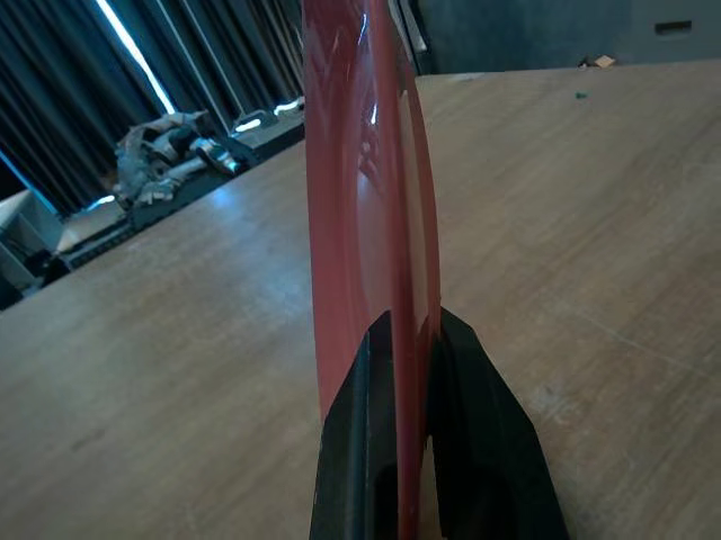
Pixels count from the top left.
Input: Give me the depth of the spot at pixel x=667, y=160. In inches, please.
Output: About 11.4 inches.
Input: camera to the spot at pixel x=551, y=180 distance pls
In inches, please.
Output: About 12.8 inches.
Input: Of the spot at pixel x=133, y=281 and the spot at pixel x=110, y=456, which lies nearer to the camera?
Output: The spot at pixel x=110, y=456.
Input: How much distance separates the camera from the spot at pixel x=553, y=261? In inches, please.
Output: About 10.0 inches.
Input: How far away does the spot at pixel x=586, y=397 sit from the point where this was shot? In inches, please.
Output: About 7.1 inches.
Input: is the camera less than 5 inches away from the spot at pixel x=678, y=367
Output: Nope.
